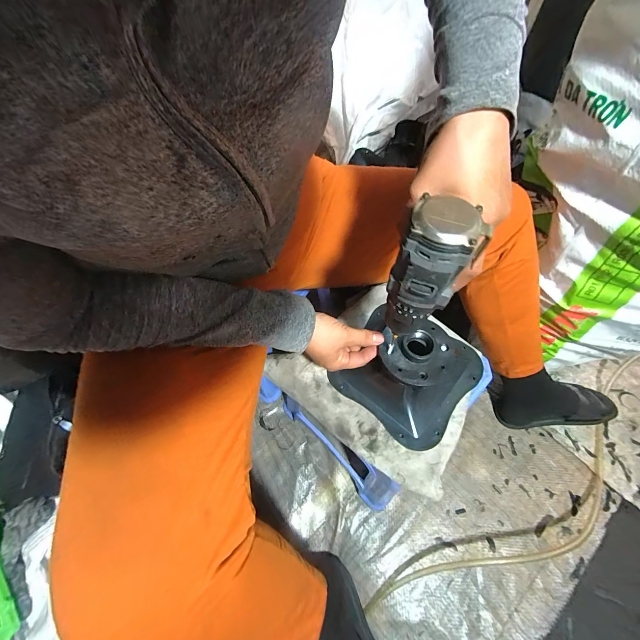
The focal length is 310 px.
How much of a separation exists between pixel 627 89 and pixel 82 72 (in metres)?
0.505

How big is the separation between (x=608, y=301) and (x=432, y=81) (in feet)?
2.678

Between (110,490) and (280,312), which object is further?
(280,312)

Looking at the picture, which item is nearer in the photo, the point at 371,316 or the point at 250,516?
the point at 250,516

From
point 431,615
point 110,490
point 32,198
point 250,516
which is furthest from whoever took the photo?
point 431,615

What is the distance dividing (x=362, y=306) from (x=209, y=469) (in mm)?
332

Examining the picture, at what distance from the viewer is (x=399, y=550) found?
22.16 inches

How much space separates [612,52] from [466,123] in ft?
0.949

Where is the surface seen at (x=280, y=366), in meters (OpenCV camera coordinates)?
(-0.062, 0.072, 0.480)

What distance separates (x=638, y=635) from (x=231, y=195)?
0.935m

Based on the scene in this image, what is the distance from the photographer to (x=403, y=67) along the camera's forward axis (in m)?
0.901

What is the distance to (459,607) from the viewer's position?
1.716 feet

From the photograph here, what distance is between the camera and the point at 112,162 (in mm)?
153

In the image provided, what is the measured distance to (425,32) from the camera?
2.885ft

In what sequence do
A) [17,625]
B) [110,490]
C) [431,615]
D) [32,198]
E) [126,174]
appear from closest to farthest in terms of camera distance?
[32,198], [126,174], [110,490], [17,625], [431,615]

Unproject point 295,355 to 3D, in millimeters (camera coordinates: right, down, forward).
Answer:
(-38, 54, 476)

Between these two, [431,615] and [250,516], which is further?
[431,615]

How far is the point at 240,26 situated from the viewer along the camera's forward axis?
16.7cm

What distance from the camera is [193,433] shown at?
0.279 m

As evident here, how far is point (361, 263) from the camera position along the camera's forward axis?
1.631 ft

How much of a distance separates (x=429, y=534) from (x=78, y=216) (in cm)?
69.8

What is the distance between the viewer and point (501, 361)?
1.869 ft

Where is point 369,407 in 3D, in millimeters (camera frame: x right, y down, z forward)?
(70, 123, 434)
